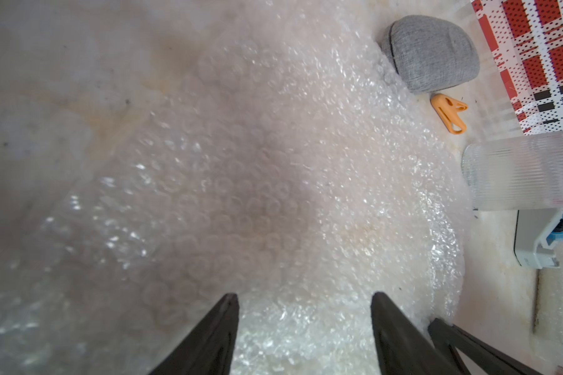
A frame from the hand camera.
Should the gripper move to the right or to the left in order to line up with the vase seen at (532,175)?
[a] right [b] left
a
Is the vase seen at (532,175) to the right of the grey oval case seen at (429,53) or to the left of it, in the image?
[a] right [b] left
a
